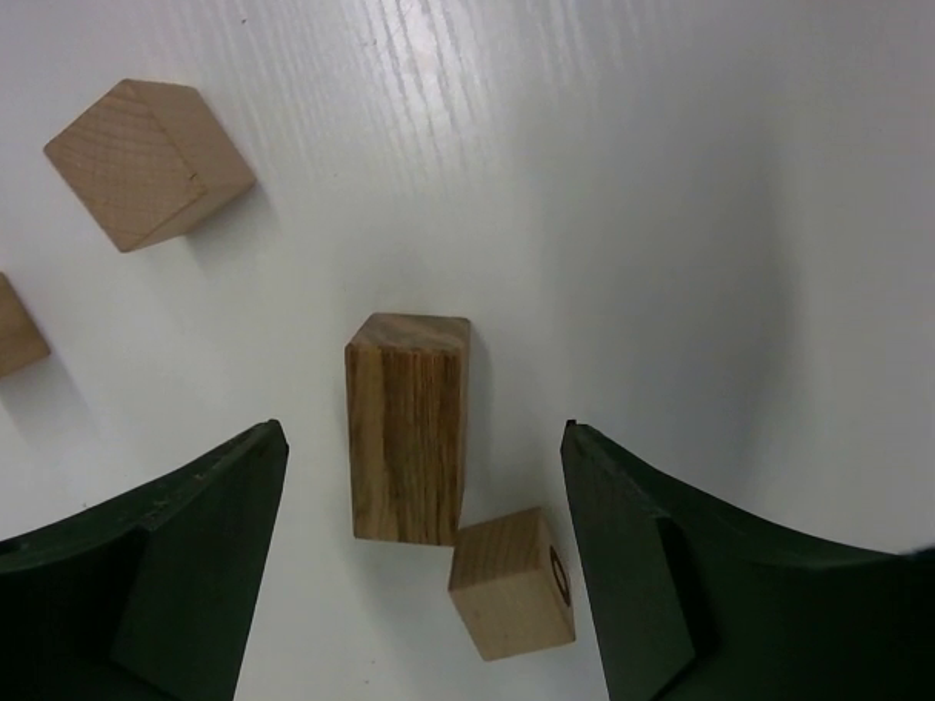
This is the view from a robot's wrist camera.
In image coordinates where x increases rightward, what sign, negative or positive, does the horizontal displacement from the blocks to the cube at [512, 583] have?
Answer: positive
Suppose a gust pushed the blocks leftward in the camera's view. Would that bring it nearer to the cube at [512, 583] side to side?
Answer: no
